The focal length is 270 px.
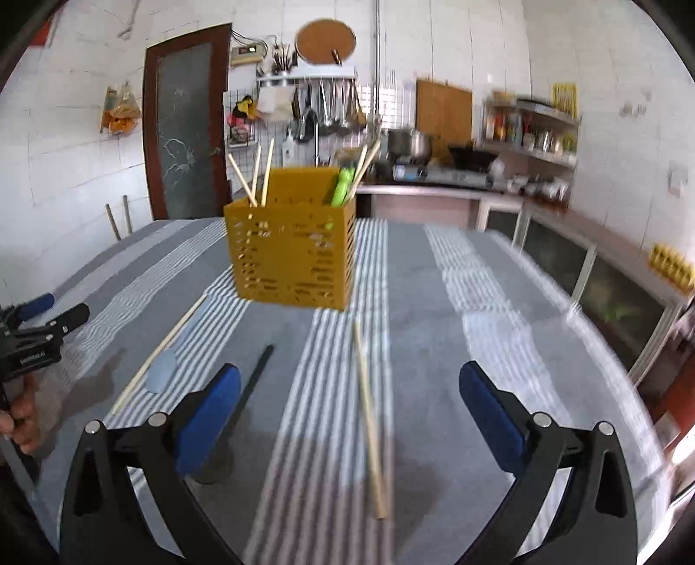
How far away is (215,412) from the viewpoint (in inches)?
3.03

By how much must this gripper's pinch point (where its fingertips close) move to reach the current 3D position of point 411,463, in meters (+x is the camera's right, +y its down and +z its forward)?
(0.045, 0.092, 0.030)

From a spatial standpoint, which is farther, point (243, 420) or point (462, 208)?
point (462, 208)

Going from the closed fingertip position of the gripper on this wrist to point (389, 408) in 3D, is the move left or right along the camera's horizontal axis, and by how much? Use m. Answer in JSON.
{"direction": "right", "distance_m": 0.034}

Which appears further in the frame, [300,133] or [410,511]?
[300,133]

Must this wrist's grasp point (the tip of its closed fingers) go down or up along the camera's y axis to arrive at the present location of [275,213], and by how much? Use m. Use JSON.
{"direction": "up", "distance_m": 0.117}

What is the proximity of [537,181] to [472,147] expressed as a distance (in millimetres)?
734

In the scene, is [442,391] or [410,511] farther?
[442,391]

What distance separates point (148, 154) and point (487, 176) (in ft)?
7.03

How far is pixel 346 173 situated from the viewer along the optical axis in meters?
0.31

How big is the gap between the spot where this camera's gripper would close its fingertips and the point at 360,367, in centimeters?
12.5

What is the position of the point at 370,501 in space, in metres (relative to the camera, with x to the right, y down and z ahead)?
(0.015, 0.143, 0.134)

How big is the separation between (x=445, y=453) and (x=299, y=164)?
160.8cm

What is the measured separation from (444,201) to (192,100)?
5.444 ft

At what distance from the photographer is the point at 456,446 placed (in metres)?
0.17

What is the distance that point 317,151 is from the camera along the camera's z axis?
1394 mm

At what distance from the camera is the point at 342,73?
1199 mm

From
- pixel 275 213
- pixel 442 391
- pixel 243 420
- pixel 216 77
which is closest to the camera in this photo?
pixel 243 420

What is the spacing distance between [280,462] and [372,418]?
0.266 feet

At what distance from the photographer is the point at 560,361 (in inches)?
8.90

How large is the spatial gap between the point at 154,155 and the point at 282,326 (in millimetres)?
1841

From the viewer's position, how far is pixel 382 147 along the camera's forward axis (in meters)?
1.50

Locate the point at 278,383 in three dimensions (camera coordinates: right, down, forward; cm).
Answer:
(-6.4, 8.8, 22.8)

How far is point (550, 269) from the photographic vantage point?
44.38 inches

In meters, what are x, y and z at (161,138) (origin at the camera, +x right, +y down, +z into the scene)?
(-1.246, -0.985, 1.257)

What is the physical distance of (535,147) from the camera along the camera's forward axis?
4.165 feet

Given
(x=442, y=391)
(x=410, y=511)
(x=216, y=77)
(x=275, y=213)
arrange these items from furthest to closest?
(x=216, y=77), (x=275, y=213), (x=442, y=391), (x=410, y=511)
